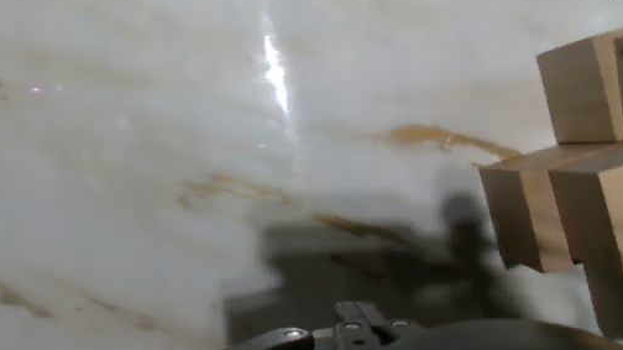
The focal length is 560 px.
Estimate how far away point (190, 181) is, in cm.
36.6
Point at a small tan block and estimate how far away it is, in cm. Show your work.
Location: (596, 116)
Edge pixels: (591, 37), (615, 139)
Apparent size = √((615 − 591)² + (139 − 37)²) = 105 px
Actual size ≈ 5.6 cm
Distance = focal length × actual size / apparent size = 560 × 5.6 / 105 = 29.9 cm
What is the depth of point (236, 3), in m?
0.357
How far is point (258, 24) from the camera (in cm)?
35.8
